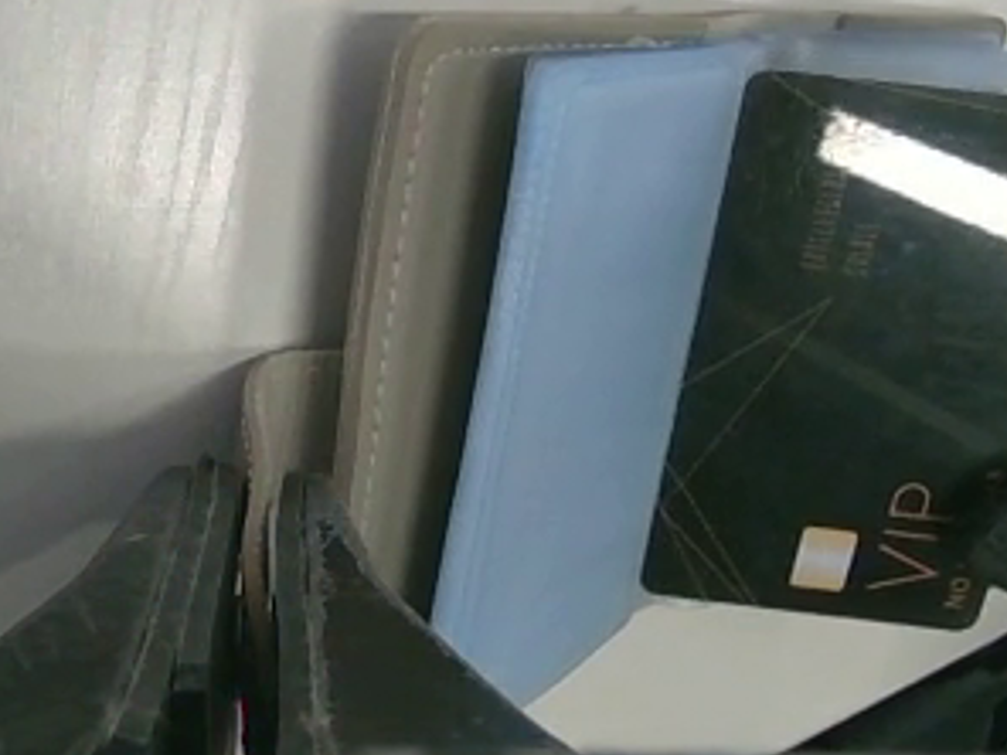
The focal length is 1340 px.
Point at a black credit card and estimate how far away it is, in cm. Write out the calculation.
Position in the image: (913, 229)
Endpoints: (834, 613), (947, 88)
Size in pixels = √((947 - 834)² + (613 - 88)²) = 537 px
True size ≈ 8.3 cm
Distance = focal length × true size / size in pixels = 1340 × 8.3 / 537 = 20.7 cm
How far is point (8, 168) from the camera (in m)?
0.125
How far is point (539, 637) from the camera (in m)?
0.189
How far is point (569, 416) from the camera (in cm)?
17.3
